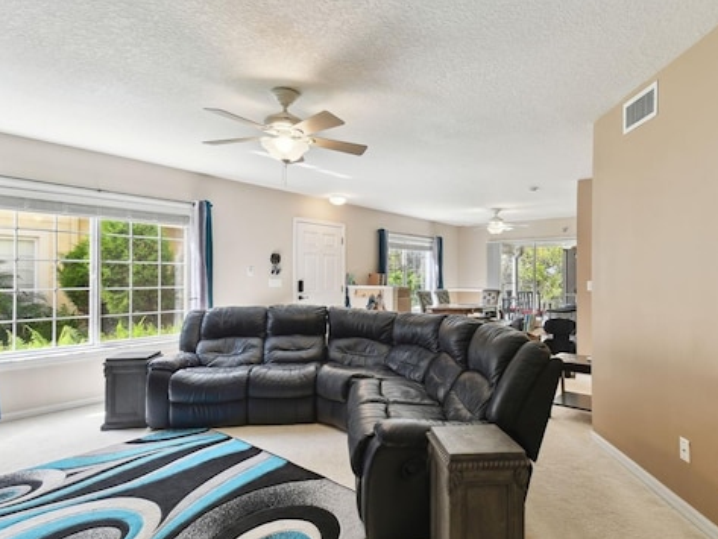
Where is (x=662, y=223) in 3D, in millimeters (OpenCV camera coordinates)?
(1888, -283, 2433)

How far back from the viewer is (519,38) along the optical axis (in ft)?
7.24

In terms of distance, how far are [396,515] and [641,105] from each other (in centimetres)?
294

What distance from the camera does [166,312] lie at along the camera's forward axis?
17.8 ft

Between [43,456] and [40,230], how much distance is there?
7.60 ft

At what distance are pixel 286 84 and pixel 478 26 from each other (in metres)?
1.35

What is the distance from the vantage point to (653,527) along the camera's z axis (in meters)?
2.07

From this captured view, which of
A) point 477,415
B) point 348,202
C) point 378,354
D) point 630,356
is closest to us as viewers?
point 477,415

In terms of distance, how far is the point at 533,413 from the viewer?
1.98 meters

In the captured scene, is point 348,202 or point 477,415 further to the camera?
point 348,202

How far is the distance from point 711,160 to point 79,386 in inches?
222

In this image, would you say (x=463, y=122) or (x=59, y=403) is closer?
(x=463, y=122)

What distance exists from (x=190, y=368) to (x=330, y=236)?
369 cm

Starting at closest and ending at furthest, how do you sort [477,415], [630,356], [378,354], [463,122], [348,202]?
[477,415], [630,356], [463,122], [378,354], [348,202]

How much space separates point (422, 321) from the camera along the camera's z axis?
148 inches

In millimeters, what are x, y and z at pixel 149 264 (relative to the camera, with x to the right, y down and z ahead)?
(-2445, -51, 5280)

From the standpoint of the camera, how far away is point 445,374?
3.06 metres

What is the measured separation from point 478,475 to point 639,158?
7.81 ft

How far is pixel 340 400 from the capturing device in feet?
12.0

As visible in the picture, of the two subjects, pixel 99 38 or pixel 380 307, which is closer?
pixel 99 38

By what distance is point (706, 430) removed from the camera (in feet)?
6.62

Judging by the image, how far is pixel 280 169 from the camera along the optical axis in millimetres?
5213

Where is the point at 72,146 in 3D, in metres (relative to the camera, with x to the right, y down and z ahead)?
(-2.84, -1.23, 4.56)
